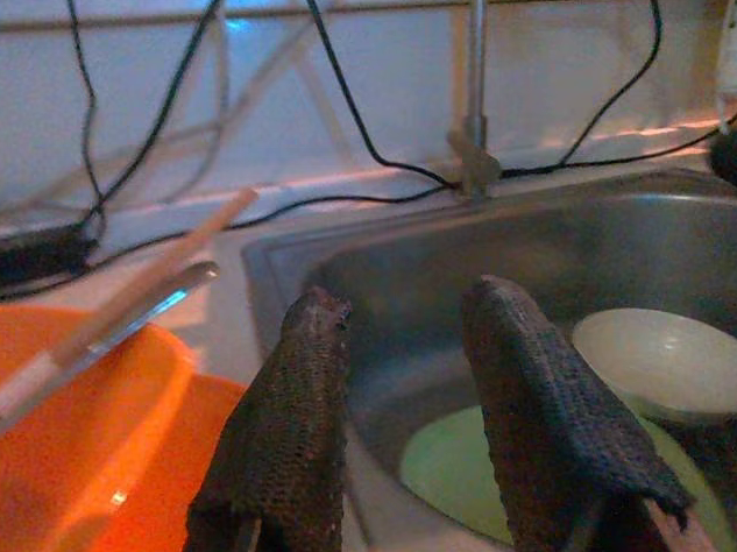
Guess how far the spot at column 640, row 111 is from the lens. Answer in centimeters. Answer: about 62.2 cm
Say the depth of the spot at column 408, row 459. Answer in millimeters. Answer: about 402 mm
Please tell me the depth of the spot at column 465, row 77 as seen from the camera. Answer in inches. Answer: about 18.7 in
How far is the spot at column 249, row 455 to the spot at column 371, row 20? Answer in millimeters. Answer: about 488 mm
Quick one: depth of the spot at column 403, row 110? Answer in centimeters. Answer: about 51.1 cm
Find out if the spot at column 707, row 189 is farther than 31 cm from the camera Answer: yes
